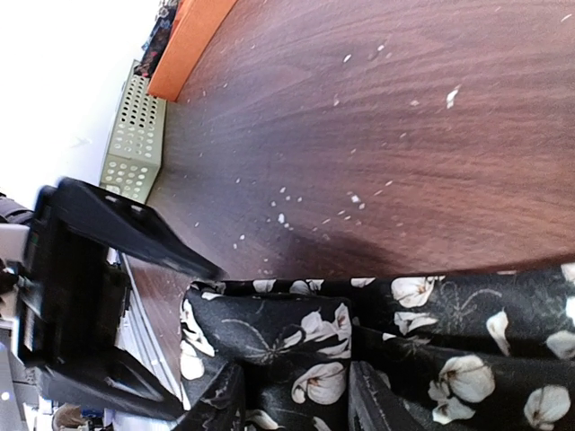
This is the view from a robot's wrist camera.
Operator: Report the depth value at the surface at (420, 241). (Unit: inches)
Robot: about 3.8 in
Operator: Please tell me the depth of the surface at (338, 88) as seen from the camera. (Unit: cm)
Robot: about 14.2 cm
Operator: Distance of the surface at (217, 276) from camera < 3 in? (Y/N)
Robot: N
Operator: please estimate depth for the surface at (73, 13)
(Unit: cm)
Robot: about 51.5 cm
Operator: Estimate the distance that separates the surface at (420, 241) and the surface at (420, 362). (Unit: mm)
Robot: about 40 mm
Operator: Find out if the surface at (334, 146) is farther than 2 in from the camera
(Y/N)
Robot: Y
